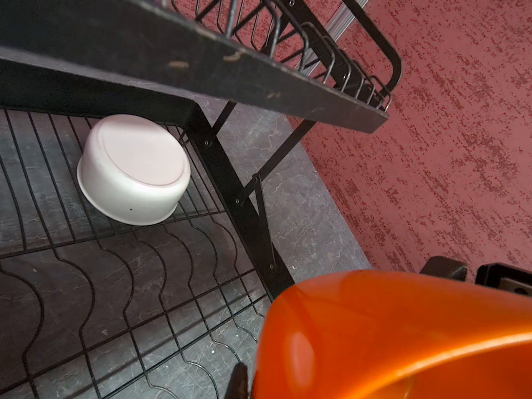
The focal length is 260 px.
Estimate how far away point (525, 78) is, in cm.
46.2
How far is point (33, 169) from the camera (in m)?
0.244
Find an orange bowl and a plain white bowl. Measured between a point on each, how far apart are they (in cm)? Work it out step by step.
Orange bowl: pixel (405, 365), depth ≈ 5.1 cm
Plain white bowl: pixel (134, 164), depth ≈ 25.1 cm
Difference in the image plane ≈ 16.8 cm
Depth difference = 25.1 - 5.1 = 20.0 cm
Straight-line distance = √(difference in the image plane² + depth difference²) = √(16.8² + 20.0²) = 26.1 cm
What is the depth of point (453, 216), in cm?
55.9
